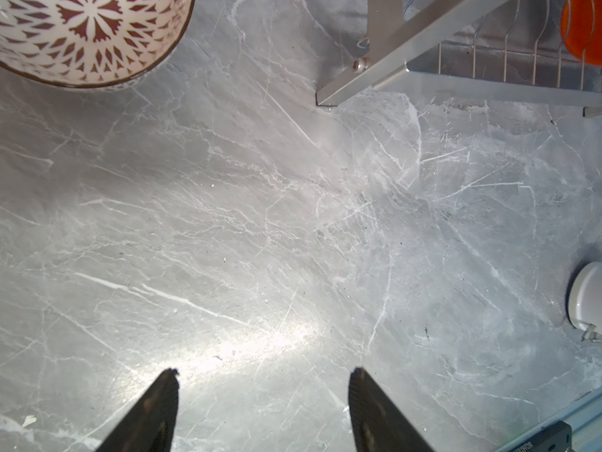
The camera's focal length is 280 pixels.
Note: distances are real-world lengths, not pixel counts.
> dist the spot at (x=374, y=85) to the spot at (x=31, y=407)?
297 mm
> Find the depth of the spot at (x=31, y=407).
155 mm
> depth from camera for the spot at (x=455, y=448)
339 mm
